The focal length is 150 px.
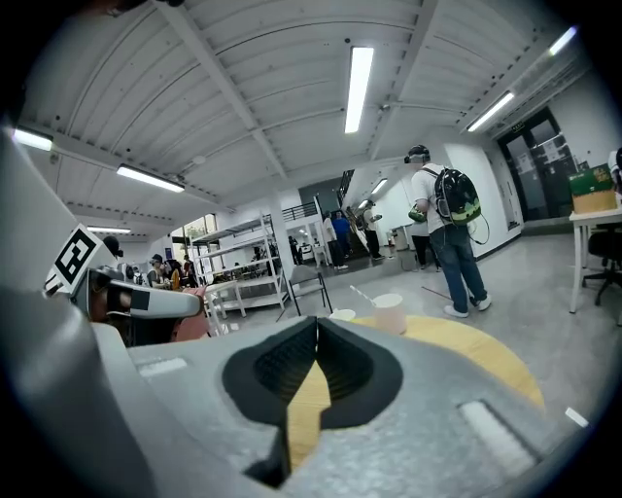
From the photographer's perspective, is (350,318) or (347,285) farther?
(347,285)

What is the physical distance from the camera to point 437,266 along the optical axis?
2520 millimetres

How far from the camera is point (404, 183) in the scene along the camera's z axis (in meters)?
3.957

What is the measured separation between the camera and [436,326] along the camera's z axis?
306 millimetres

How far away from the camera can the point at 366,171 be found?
14.022 ft

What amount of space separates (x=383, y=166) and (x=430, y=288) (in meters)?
3.759

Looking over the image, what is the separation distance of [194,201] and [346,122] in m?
4.130

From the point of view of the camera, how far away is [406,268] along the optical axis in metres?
3.190

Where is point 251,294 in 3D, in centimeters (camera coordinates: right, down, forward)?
(-188.4, 144.6, 415.6)

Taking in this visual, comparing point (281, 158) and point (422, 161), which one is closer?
point (422, 161)

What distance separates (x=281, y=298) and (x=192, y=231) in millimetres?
6486

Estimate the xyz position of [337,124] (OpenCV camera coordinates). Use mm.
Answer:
(429, -2171, 2155)

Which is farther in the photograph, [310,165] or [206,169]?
[310,165]

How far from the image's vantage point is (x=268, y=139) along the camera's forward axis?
7.188 feet

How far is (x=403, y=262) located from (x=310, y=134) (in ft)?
11.149

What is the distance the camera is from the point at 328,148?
2.854m

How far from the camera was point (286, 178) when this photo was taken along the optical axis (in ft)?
11.028

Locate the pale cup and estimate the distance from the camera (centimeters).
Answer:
(390, 313), 33.2 centimeters
